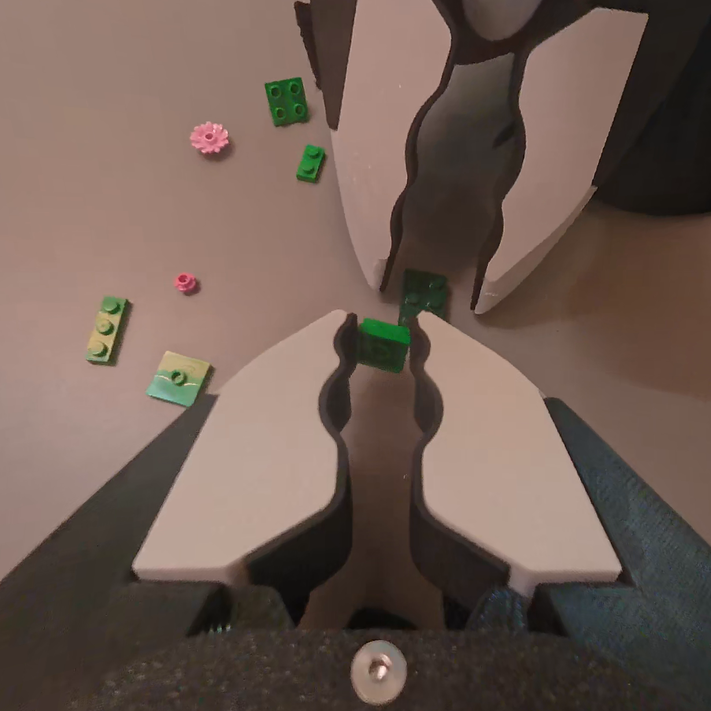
depth from camera for the spot at <703, 221>
approx. 0.190 metres
Work out how far the spot at <205, 76> is from the camera's viewpoint.
approx. 0.211 metres
how much behind the spot at <400, 144> is the spot at <21, 388>
approx. 0.030 metres
Say which is more distant from the camera: the spot at <611, 211> or the spot at <341, 502>.
the spot at <611, 211>
Work out how far the spot at <187, 584> is from the camera's viewpoint.
approx. 0.063 metres
Based on this photo, what's the distance between the spot at <703, 221> and the spot at <205, 76>?
approx. 0.227 metres
Give an estimate of the distance between the spot at <187, 584> and the spot at <611, 211>.
approx. 0.205 metres
